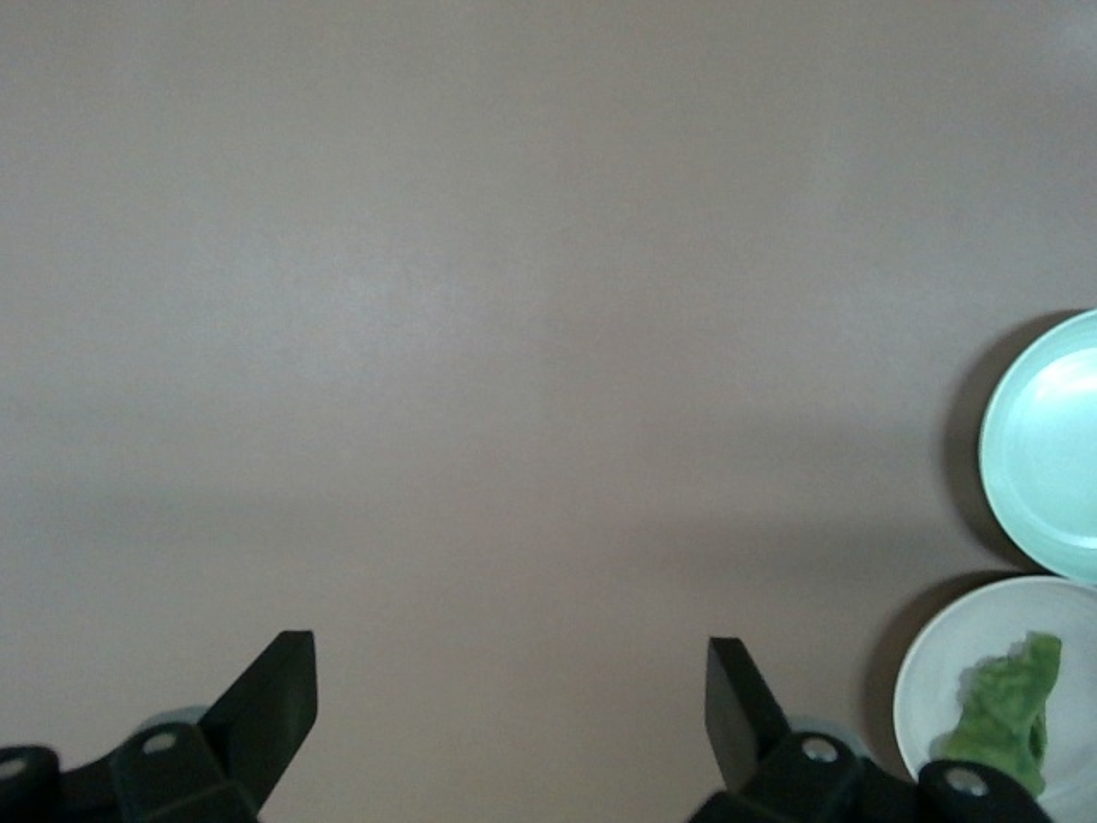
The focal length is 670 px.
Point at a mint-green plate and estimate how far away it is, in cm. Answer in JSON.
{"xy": [1037, 441], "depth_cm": 47.5}
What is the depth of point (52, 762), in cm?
10.5
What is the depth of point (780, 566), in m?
0.50
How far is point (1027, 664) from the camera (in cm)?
47.4
